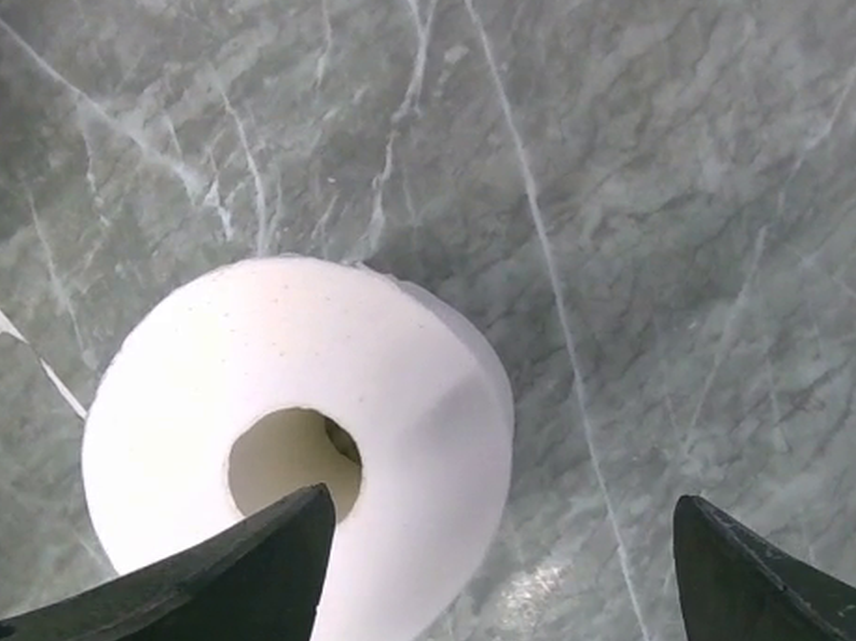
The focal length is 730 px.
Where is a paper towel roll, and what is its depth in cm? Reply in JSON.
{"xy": [280, 375], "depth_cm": 18.3}
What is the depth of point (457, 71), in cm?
27.2
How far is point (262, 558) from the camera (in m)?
0.113
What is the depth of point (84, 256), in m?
0.277
